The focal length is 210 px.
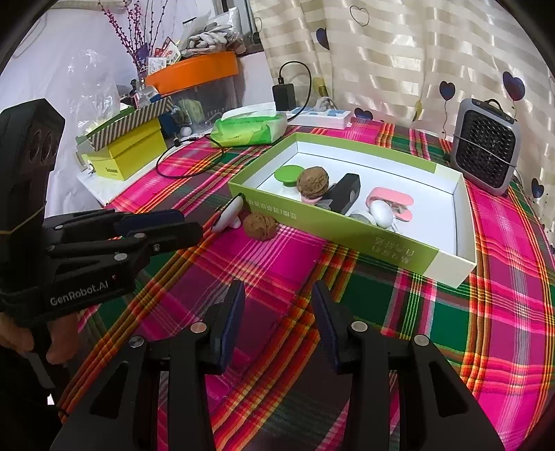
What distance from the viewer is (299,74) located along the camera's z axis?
425mm

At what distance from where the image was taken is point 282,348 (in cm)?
12.8

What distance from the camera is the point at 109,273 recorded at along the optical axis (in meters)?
0.073

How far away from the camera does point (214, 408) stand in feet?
0.326

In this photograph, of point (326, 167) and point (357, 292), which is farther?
point (326, 167)

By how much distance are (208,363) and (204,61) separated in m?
0.581

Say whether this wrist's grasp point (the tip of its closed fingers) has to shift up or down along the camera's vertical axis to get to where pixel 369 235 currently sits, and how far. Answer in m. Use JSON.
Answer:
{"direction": "up", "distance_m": 0.035}

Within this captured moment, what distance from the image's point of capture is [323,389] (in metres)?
0.104

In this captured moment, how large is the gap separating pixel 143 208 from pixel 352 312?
1.005 ft

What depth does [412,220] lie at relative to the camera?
0.616 feet

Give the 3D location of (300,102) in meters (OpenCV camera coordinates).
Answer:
(0.063, -0.342, 0.486)

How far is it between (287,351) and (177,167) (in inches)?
14.43

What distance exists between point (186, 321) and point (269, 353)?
7.1cm

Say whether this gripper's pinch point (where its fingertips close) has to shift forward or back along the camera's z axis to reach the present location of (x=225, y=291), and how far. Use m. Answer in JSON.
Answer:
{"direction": "forward", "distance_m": 0.036}

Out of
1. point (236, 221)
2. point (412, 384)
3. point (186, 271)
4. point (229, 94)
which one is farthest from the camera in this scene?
point (229, 94)

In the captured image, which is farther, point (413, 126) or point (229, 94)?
point (229, 94)

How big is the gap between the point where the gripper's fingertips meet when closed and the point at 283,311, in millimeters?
28

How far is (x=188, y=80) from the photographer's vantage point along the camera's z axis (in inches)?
15.42

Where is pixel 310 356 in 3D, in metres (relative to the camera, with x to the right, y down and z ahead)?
(0.022, 0.081, 0.121)

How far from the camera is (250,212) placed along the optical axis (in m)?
0.228

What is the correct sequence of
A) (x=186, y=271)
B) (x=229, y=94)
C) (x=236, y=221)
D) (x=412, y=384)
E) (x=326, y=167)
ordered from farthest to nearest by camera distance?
(x=229, y=94) > (x=326, y=167) > (x=236, y=221) > (x=186, y=271) > (x=412, y=384)

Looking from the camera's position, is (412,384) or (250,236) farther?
(250,236)

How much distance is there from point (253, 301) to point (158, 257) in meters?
0.121

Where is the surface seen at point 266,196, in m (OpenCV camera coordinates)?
(-0.009, -0.033, 0.193)

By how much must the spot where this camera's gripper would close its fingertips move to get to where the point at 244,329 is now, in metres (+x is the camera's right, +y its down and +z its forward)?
(-0.024, 0.032, 0.011)

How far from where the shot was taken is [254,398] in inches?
4.11

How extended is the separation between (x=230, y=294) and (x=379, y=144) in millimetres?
356
